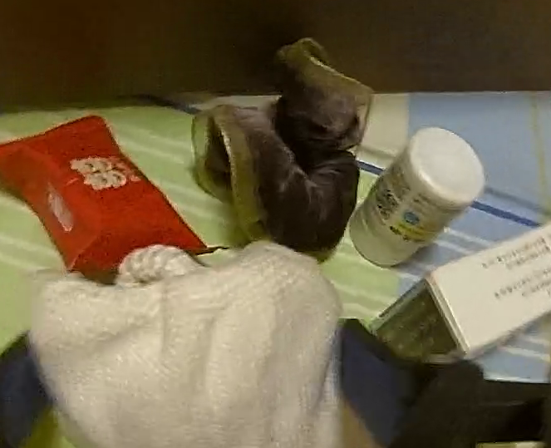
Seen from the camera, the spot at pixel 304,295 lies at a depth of 13 centimeters.
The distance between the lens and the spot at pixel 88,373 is 11 centimeters.
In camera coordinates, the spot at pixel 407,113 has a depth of 23 centimeters.
